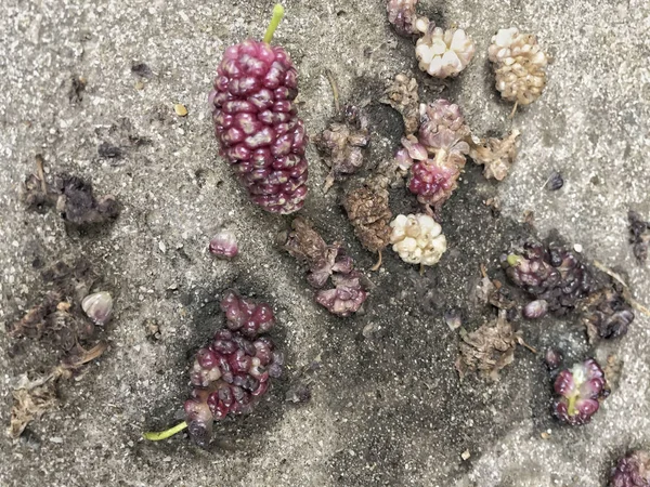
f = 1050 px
[INFO] depth of the dried brown berry at pixel (327, 268): 16.0 centimetres
[INFO] depth of the cluster of purple berries at pixel (261, 123): 14.3 centimetres
[INFO] depth of the large purple mulberry at pixel (549, 276): 17.0 centimetres
[INFO] depth of pixel (211, 261): 15.8 centimetres
[INFO] depth of the plant debris at pixel (67, 198): 15.2 centimetres
